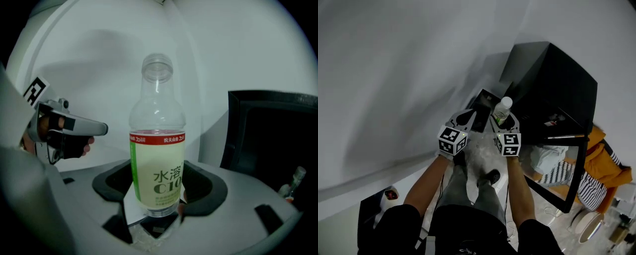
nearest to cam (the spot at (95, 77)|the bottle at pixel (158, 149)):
the bottle at pixel (158, 149)
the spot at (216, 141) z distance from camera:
0.42 metres
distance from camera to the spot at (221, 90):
0.34 metres
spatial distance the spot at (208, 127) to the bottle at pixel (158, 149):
0.52 metres
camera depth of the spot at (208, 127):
0.46 metres
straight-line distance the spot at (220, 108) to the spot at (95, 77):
0.67 metres
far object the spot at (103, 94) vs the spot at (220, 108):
the spot at (220, 108)
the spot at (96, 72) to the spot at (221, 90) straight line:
0.65 metres
